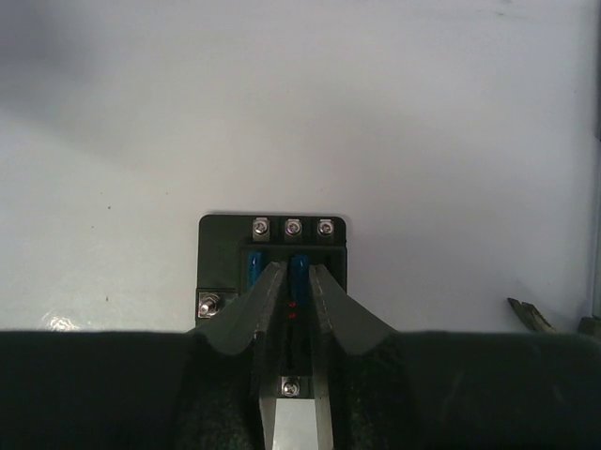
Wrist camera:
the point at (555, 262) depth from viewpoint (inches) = 7.1
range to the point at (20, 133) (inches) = 7.3
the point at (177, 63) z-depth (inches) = 7.4
